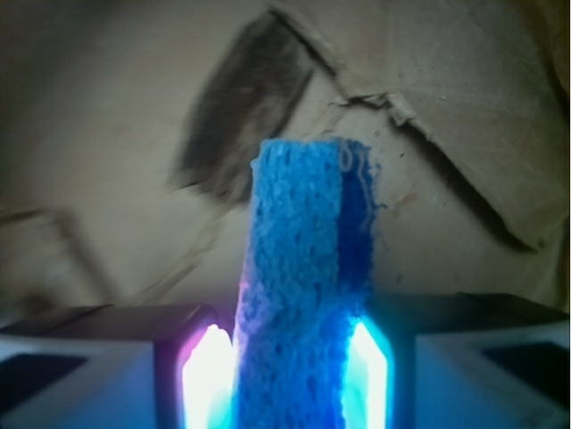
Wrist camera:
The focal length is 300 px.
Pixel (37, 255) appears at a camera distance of 89 mm.
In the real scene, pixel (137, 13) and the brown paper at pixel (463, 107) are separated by 113 mm, point to point.
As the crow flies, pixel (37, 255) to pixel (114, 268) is 26 mm.
